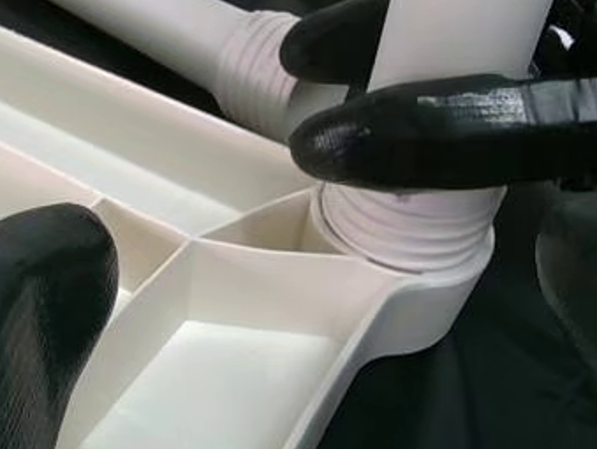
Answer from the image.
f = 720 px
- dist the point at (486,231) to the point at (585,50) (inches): 2.1
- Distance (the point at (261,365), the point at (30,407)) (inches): 4.7
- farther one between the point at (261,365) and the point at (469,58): point at (261,365)
